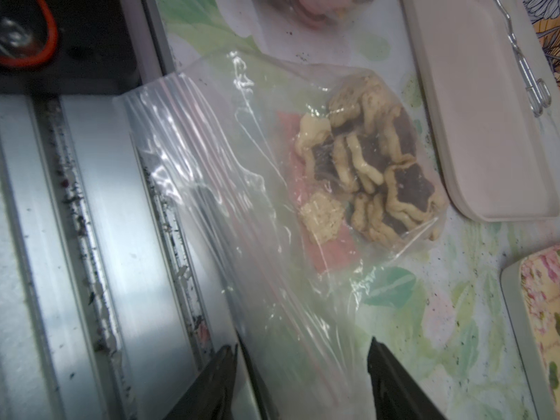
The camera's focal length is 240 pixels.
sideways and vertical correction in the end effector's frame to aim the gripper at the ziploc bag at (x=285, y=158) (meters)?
0.012 m to the left and 0.056 m up
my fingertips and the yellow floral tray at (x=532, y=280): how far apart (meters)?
roughly 0.275 m
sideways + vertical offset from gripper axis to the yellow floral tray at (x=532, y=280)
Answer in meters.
0.232 m to the right and 0.071 m down
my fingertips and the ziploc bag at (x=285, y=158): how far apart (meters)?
roughly 0.095 m
